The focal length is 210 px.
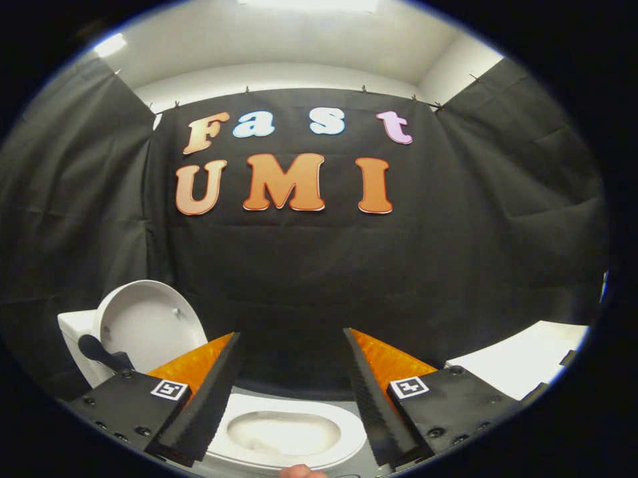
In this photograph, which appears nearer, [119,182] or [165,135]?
[119,182]

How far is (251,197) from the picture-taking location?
109.7 cm

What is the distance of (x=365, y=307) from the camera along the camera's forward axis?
101.2cm

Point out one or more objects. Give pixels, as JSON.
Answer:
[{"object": "white toilet lid", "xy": [149, 322]}, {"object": "black handle", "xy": [97, 350]}, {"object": "white cistern", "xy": [74, 332]}]

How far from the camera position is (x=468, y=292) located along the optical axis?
3.074 ft

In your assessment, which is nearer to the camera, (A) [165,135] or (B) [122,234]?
(B) [122,234]

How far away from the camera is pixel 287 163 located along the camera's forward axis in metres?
1.105

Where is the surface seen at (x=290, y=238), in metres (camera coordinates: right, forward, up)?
(-0.144, 1.067, 0.006)

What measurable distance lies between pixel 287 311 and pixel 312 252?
376 mm

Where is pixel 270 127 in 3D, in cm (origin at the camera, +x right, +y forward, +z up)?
(-28.4, 114.5, 80.6)

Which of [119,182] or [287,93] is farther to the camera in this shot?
[287,93]

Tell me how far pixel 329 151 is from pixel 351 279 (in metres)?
0.794

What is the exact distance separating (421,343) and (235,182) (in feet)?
4.873

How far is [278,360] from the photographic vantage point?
3.340 ft

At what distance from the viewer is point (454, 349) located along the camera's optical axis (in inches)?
35.03

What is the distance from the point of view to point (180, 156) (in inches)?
46.07

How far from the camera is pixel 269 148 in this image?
1.125 meters

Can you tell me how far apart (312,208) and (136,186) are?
1.258 m
